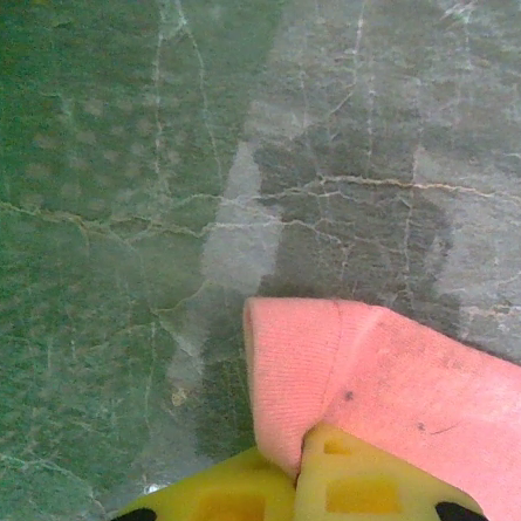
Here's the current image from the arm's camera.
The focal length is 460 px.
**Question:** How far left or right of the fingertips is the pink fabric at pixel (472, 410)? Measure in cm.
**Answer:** right 3.3 cm

